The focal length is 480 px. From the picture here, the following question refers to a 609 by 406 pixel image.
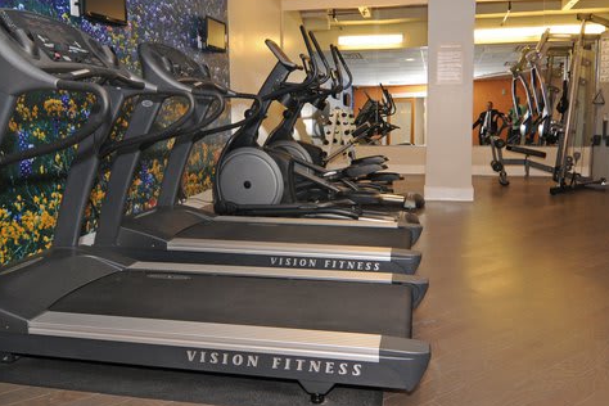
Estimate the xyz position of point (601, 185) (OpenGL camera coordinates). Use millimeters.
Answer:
(3919, 230, -6201)

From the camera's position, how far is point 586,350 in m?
2.17

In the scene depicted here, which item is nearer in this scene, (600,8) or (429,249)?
(429,249)

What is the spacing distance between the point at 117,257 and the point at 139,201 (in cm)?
172

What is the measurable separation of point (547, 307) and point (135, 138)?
240cm

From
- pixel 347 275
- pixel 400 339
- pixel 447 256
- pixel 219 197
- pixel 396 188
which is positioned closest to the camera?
pixel 400 339

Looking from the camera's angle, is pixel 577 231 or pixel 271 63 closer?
pixel 577 231

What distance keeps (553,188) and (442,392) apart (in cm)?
503

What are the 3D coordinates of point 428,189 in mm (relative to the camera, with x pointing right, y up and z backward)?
(1515, 170, -5841)

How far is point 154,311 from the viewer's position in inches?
86.4

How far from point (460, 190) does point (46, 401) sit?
15.8 ft

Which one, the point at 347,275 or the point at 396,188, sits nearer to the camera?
the point at 347,275

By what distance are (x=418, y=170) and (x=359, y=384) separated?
665 centimetres

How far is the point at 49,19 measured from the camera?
222cm

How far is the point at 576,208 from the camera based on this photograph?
16.7ft

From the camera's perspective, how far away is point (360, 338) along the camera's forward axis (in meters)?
1.85

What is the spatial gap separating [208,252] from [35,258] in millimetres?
940

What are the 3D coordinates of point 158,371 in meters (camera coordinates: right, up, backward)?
(-0.61, -0.70, -2.13)

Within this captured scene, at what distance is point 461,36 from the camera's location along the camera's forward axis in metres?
5.39

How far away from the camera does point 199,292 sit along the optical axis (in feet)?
7.88

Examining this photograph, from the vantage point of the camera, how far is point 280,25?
7.84 metres

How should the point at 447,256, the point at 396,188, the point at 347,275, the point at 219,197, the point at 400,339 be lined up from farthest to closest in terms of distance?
the point at 396,188 → the point at 219,197 → the point at 447,256 → the point at 347,275 → the point at 400,339

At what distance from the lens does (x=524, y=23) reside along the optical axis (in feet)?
25.2
